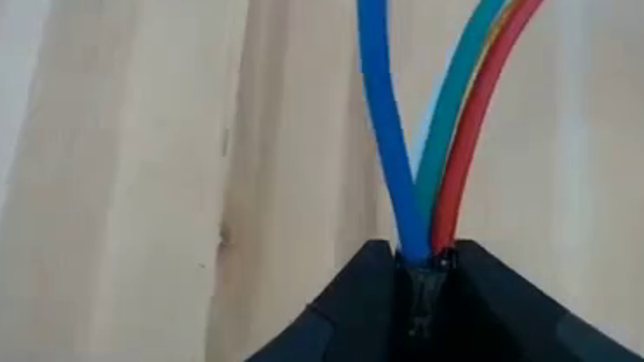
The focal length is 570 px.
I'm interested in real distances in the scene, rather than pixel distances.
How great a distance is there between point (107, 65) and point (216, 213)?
75 mm

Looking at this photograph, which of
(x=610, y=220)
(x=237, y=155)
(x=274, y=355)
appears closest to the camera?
(x=274, y=355)

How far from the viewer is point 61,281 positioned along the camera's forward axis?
0.680 feet

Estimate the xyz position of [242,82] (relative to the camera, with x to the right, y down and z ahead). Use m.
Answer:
(-0.029, -0.037, 0.215)

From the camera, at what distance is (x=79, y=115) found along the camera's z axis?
22.1cm

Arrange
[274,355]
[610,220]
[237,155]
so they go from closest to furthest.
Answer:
[274,355], [610,220], [237,155]

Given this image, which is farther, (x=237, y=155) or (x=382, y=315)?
(x=237, y=155)

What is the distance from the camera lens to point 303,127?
20.7cm

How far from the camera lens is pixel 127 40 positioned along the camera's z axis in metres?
0.225

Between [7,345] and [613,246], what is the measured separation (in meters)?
0.211

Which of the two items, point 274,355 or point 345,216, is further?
point 345,216

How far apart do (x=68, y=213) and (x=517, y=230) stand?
0.528 feet

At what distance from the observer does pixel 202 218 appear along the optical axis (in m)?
0.205

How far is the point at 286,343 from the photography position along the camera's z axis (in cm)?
6.6

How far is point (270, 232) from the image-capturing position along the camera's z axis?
0.658 ft

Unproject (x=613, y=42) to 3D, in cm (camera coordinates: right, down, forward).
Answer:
(10.8, -5.1, 19.8)

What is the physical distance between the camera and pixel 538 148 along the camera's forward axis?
0.194 m

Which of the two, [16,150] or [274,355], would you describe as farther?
[16,150]

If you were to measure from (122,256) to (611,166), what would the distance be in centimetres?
17.5

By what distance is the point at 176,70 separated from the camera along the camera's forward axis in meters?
0.219

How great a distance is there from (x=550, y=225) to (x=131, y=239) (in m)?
0.147

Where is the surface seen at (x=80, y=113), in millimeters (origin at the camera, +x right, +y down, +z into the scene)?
(-91, -26, 221)
